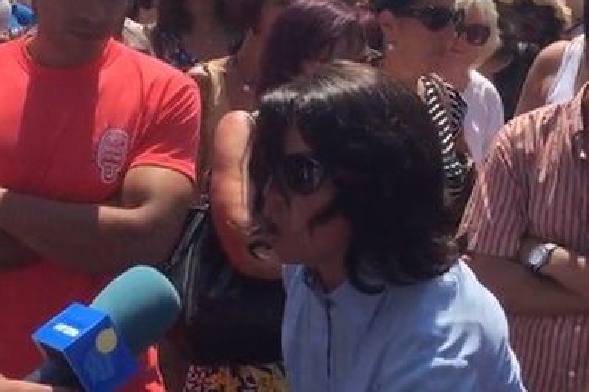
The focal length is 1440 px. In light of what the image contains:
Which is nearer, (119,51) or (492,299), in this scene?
(492,299)

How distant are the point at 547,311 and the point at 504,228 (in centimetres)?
23

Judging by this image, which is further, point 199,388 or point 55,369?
point 199,388

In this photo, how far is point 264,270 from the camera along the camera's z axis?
351 centimetres

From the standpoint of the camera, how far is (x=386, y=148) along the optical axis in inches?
96.5

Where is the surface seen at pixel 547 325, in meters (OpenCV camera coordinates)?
(0.62, 0.32, 3.50)

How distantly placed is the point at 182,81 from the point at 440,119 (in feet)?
3.80

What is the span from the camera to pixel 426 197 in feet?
8.29

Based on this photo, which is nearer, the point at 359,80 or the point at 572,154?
the point at 359,80

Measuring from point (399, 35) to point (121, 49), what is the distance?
162cm

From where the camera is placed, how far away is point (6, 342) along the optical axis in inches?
121

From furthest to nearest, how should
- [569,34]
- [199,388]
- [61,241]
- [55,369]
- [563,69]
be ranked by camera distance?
1. [569,34]
2. [563,69]
3. [199,388]
4. [61,241]
5. [55,369]

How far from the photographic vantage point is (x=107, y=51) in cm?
330

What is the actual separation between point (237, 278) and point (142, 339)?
99 centimetres

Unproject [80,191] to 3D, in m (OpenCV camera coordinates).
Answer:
(-0.46, -0.01, 3.13)

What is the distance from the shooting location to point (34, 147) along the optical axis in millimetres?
3104

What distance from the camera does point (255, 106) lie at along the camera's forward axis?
4.14 meters

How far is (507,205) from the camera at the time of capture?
3548 mm

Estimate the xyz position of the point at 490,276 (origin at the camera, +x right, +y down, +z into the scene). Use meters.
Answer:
(0.48, 0.20, 3.53)

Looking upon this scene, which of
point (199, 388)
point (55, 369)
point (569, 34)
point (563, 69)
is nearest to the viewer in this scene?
point (55, 369)

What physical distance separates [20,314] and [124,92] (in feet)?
1.78

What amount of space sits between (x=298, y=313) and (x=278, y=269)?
0.78m

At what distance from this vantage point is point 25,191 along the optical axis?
3.12 metres
